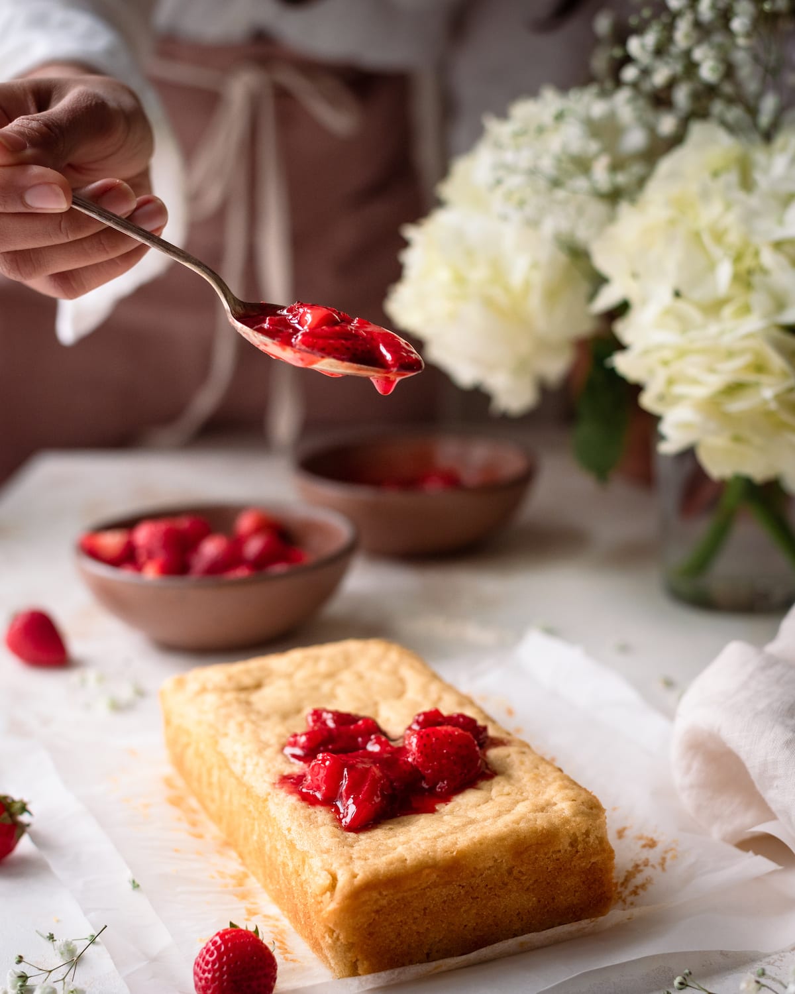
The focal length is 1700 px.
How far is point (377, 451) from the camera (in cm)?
109.5
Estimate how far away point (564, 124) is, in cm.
81.1
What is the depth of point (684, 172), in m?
0.78
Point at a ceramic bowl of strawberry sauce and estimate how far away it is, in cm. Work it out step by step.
Position in the image: (216, 570)
Edges: (83, 578), (349, 564)
Apparent size = √((349 − 83)² + (578 − 564)²) = 266 px
Real size ≈ 13.3 cm
Depth = focal length × real size ÷ apparent size = 1700 × 13.3 ÷ 266 = 85.0 cm
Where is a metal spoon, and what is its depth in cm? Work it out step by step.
Position in the image: (242, 307)
Edges: (71, 197), (385, 391)
Apparent size = √((385 − 71)² + (391 − 197)²) = 369 px
Real size ≈ 13.7 cm
Depth = focal length × real size ÷ apparent size = 1700 × 13.7 ÷ 369 = 63.1 cm
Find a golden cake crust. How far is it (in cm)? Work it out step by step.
Position in the image: (403, 858)
Edges: (161, 699), (602, 914)
Apparent size = √((602 − 161)² + (914 − 699)²) = 491 px
Real size ≈ 17.7 cm
Depth = focal length × real size ÷ apparent size = 1700 × 17.7 ÷ 491 = 61.3 cm
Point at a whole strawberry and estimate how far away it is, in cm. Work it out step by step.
Position in the image: (444, 757)
Edges: (405, 735), (477, 775)
Apparent size = √((477 − 405)² + (775 − 735)²) = 82 px
Real size ≈ 3.0 cm
Depth = focal length × real size ÷ apparent size = 1700 × 3.0 ÷ 82 = 62.2 cm
